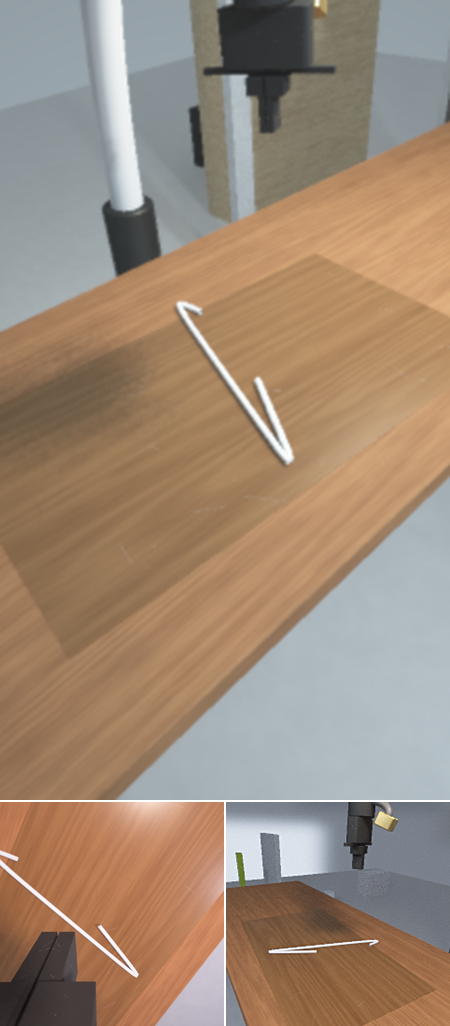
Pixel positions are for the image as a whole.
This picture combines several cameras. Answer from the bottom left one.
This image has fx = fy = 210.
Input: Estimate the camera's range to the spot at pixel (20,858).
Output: I'd estimate 31.0 cm.
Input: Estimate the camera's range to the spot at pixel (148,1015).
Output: I'd estimate 44.5 cm.
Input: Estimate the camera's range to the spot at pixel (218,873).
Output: I'd estimate 33.1 cm.
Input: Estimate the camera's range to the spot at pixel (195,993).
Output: I'd estimate 149.0 cm.
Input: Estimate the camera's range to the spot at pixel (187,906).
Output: I'd estimate 35.1 cm.
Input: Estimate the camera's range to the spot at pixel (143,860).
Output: I'd estimate 31.8 cm.
